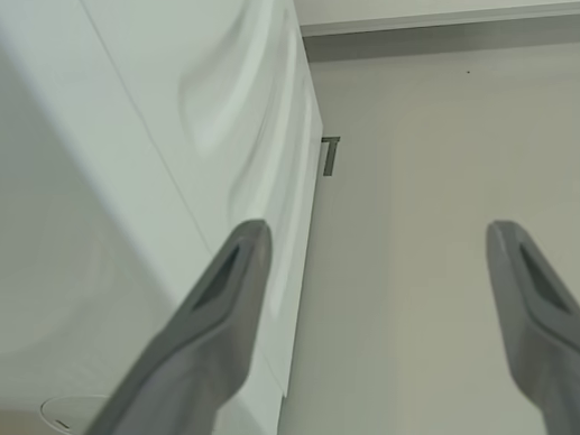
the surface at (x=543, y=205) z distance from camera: 64.8 centimetres.
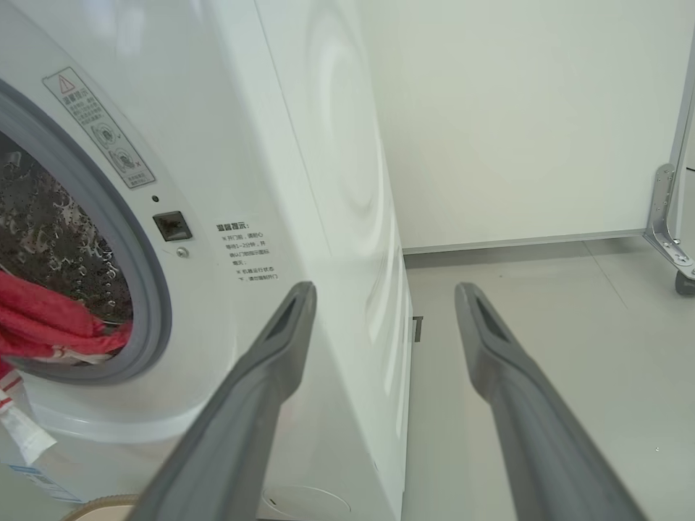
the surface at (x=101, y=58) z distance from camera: 20.8 centimetres.
